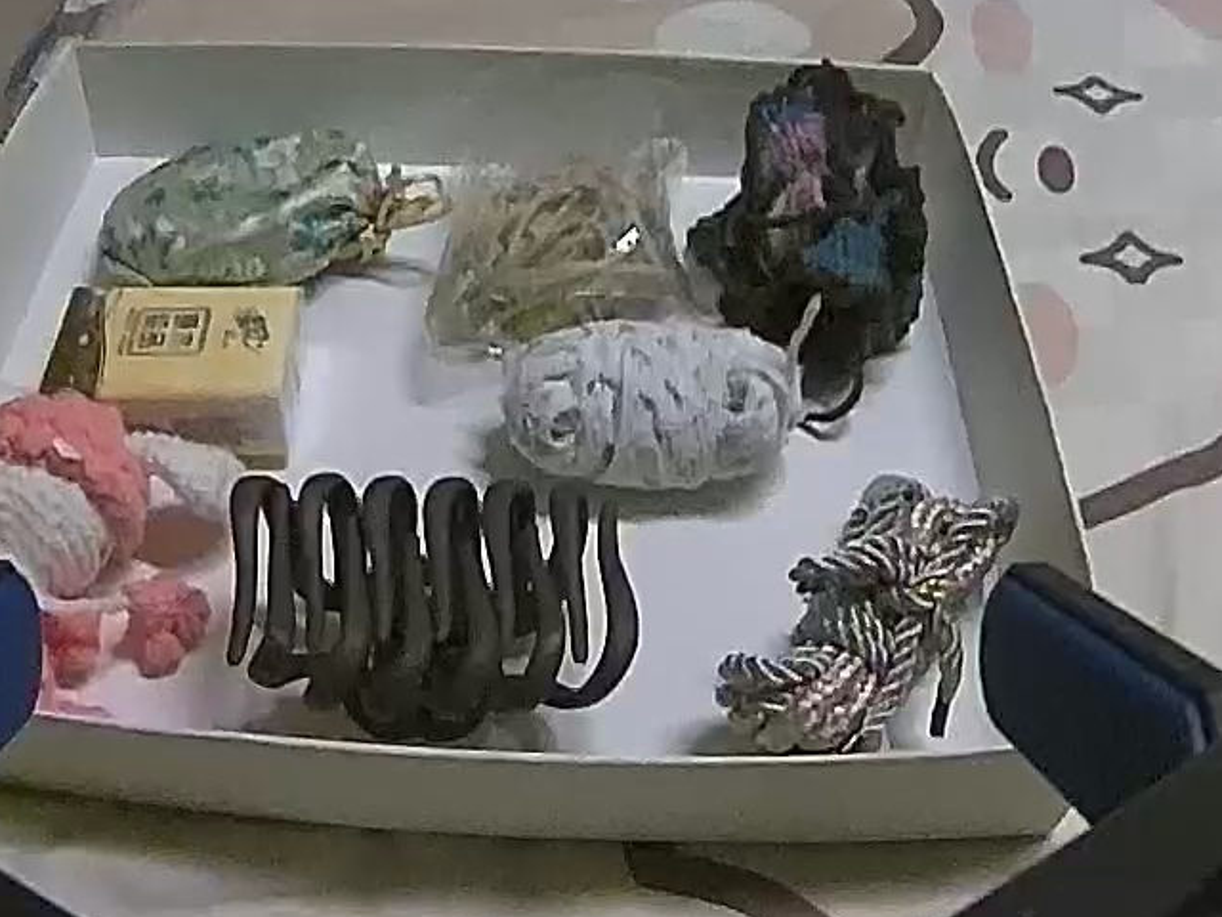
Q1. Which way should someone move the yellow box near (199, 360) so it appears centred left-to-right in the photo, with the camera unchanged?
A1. right

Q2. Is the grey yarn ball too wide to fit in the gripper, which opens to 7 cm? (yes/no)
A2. No.

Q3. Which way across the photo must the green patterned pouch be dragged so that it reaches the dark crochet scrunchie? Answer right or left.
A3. right

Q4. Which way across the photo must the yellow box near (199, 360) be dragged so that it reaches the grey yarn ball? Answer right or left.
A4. right

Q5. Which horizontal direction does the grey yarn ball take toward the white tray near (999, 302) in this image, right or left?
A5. right

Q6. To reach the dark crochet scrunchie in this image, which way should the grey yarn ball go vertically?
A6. up

